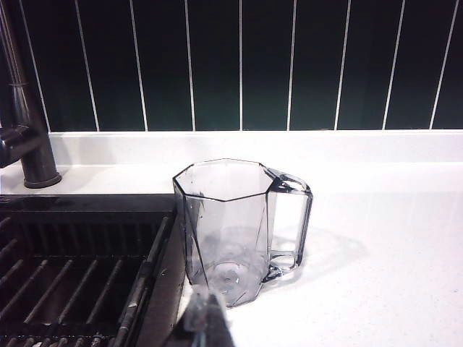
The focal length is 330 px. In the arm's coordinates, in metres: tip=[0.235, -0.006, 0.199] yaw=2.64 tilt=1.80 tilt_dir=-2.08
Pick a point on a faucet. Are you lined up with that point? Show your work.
Faucet: at (24, 141)
Spot straight below the gripper: below the image
Error right in the image ≈ -0.270 m
Error up in the image ≈ 0.332 m
Image right, in the arm's axes = (cos(yaw), sin(yaw)) = (cos(2.64), sin(2.64)) = (-0.877, 0.481)
Image up, in the arm's axes = (-sin(yaw), cos(yaw)) = (-0.481, -0.877)
Move = error right × image right + error up × image up = -0.270 × (-0.877, 0.481) + 0.332 × (-0.481, -0.877) = (0.077, -0.421) m
Goal = tip + move = (0.235, -0.006) + (0.077, -0.421) = (0.312, -0.427) m
Length of the move = √(0.077² + (-0.421)²) = 0.428 m
Lined up (within 0.02 m)? 0.428 ≥ 0.02, so no
